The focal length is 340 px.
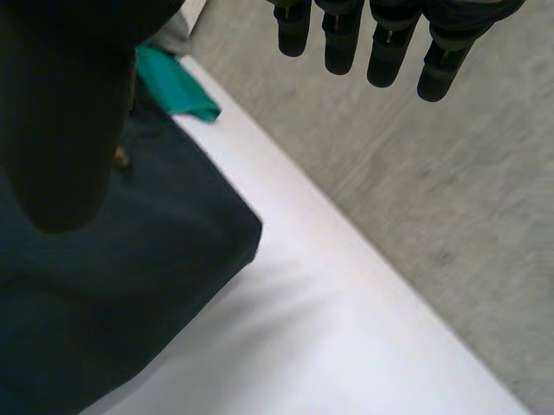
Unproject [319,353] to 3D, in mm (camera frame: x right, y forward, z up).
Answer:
(41, 301, -132)

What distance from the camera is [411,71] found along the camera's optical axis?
0.564 meters

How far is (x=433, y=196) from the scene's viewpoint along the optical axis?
0.546 m

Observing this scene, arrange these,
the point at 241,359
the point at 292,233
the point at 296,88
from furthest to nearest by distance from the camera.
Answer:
the point at 296,88, the point at 292,233, the point at 241,359

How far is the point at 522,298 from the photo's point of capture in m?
0.478

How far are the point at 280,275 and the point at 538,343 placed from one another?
15.61 inches

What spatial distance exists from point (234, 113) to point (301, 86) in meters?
0.149

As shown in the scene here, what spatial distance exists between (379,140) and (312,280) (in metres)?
0.323

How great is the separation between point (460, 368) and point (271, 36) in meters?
0.693

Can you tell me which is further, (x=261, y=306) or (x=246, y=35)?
(x=246, y=35)

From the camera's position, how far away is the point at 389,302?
0.465 m

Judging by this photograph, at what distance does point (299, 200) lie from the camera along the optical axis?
554 millimetres

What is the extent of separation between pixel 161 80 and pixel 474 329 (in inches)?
23.66

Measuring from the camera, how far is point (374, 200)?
1.979 ft

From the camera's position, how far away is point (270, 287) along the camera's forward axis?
0.329 metres

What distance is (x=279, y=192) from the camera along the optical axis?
0.527 meters

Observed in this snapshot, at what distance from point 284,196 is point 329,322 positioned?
0.227 meters

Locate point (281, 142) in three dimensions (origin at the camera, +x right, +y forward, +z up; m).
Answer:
(0.016, 0.718, 0.131)

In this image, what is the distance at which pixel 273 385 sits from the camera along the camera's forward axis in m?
0.245

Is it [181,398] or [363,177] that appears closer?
[181,398]

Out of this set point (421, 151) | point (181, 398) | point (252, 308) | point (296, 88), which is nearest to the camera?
point (181, 398)

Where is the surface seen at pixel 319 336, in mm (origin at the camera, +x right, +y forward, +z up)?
(43, 317, -123)

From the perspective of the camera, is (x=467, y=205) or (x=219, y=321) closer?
(x=219, y=321)
